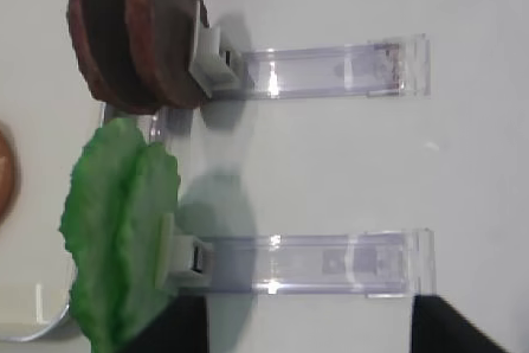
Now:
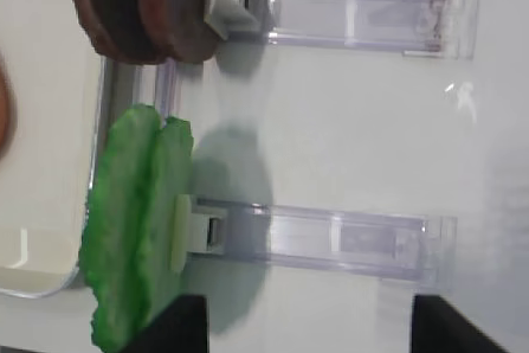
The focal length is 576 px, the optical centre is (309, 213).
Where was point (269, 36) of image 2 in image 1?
[249, 92]
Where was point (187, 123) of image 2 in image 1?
[174, 159]
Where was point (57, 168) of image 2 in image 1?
[55, 225]
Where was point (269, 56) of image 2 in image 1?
[249, 110]
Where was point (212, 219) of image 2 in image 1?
[197, 247]
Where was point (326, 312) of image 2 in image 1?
[314, 335]
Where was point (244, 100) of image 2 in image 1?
[228, 147]
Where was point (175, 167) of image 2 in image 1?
[161, 184]
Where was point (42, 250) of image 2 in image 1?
[34, 303]
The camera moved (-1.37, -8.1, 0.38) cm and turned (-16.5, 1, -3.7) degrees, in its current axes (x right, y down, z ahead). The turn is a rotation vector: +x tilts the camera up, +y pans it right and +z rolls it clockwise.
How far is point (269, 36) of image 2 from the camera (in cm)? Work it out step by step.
In image 1: (249, 92)
Lens distortion: small
With the camera's turn undone = (249, 92) rotated by (16.5, -1, 3.7) degrees = (246, -103)
Disparity in y = -103 - 36 = -139 px
Pixels from centre = -103 - 213 = -316 px
Depth = (focal length * move down - pixels from centre * move ahead) / disparity = (576 * (-8.1) - (-316) * 0.38) / (-139) = (-4665.6 - (-120.08)) / (-139) = -4545.52 / (-139) = 32.7 cm
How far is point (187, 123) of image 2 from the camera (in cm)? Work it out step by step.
In image 1: (174, 159)
Lens distortion: small
With the camera's turn undone = (174, 159) rotated by (16.5, -1, 3.7) degrees = (162, -29)
Disparity in y = -29 - 123 = -152 px
Pixels from centre = -29 - 213 = -242 px
Depth = (focal length * move down - pixels from centre * move ahead) / disparity = (576 * (-8.1) - (-242) * 0.38) / (-152) = (-4665.6 - (-91.96)) / (-152) = -4573.64 / (-152) = 30.1 cm
